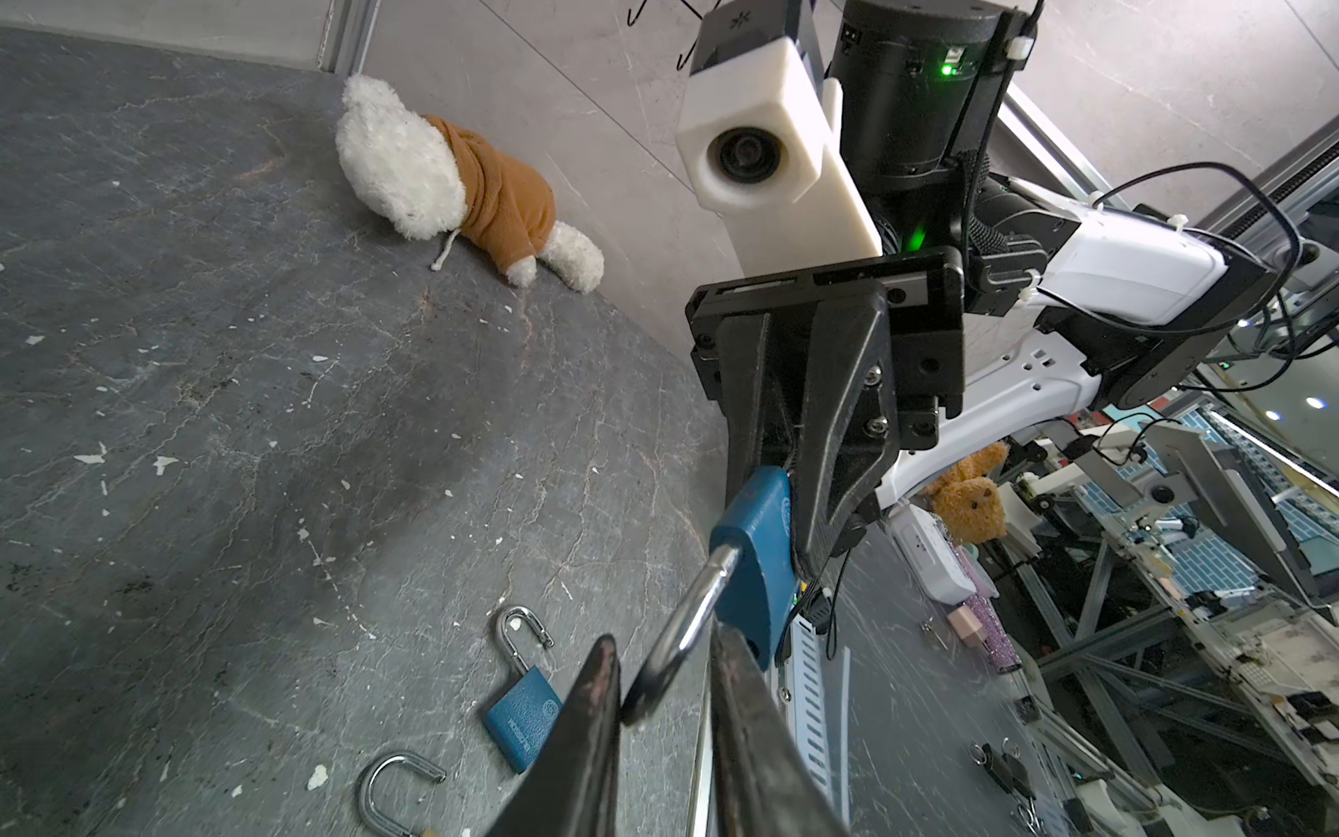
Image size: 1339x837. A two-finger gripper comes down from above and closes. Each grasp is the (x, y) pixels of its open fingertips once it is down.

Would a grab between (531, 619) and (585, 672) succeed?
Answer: No

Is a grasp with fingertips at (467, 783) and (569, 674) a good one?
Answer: Yes

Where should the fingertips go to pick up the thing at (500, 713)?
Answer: [[457, 694], [569, 708]]

